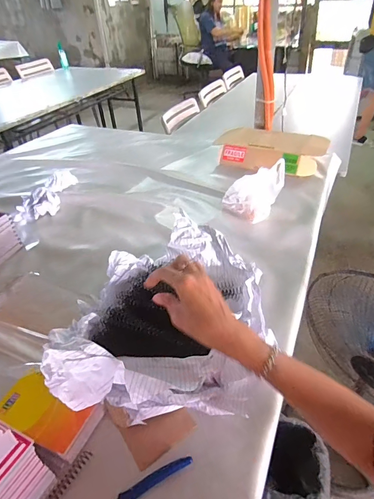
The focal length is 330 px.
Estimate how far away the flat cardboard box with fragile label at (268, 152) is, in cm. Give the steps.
Edges: (214, 141), (326, 153)
Real size: about 38.6 cm
Size in pixels = sqrt((326 - 214)^2 + (153 - 141)^2) = 113 px
Depth = focal length * real size / size in pixels = 330 * 38.6 / 113 = 112.7 cm
